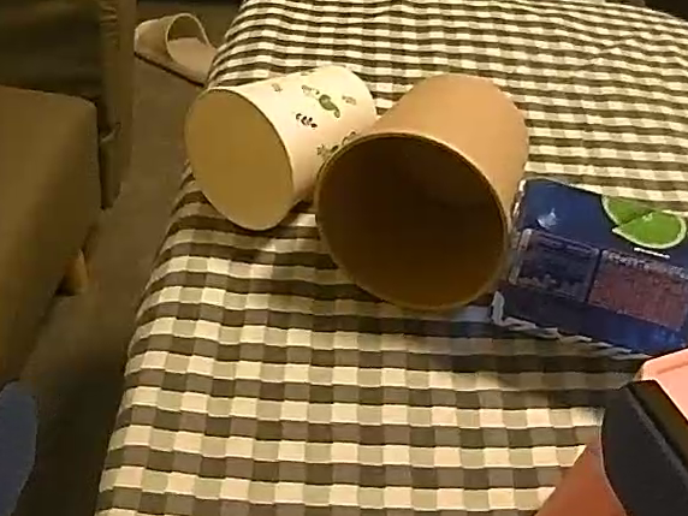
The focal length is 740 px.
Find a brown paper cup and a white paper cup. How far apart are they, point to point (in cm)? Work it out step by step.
Brown paper cup: at (414, 200), depth: about 35.7 cm
White paper cup: at (260, 141), depth: about 33.5 cm
Gap across the image: about 7.8 cm
Depth gap = 35.7 - 33.5 = 2.2 cm
Distance = sqrt(gap across the image^2 + depth gap^2) = sqrt(7.8^2 + 2.2^2) = 8.1 cm
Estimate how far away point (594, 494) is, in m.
0.200
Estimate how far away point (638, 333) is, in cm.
27.5
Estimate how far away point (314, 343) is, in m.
0.315
